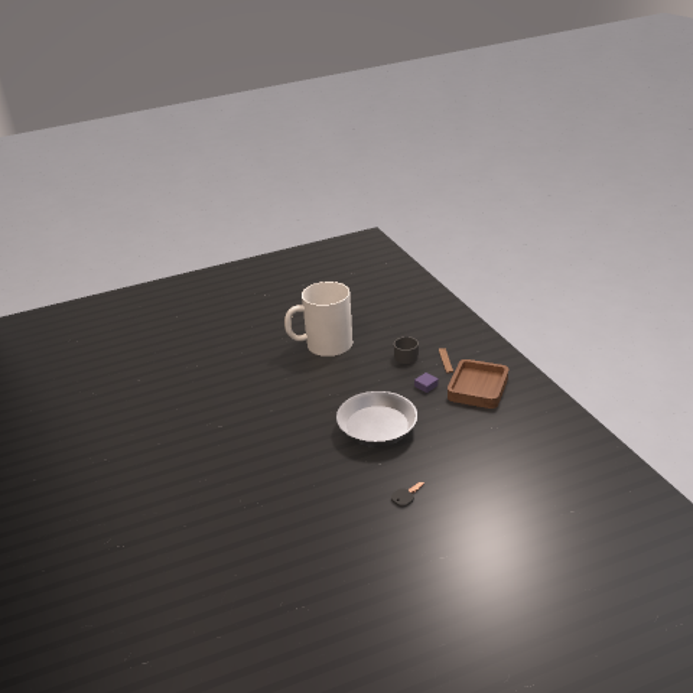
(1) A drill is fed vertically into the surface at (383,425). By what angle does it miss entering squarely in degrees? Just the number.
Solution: 0
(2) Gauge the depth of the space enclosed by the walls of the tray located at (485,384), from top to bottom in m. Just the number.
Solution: 0.012
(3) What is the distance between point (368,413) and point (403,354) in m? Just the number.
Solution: 0.139
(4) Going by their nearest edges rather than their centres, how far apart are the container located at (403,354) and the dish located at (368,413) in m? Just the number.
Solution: 0.104
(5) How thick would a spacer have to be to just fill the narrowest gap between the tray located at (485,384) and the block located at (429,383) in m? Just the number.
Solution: 0.019
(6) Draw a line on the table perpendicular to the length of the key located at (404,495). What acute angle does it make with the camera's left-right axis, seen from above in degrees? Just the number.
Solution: 51
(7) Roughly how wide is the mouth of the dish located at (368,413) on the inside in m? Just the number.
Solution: 0.106
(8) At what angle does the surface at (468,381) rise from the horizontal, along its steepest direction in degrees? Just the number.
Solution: 0
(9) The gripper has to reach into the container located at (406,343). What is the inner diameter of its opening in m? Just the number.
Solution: 0.035
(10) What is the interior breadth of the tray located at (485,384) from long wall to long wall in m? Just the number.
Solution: 0.062
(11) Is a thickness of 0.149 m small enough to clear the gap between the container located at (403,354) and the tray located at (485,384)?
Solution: No.
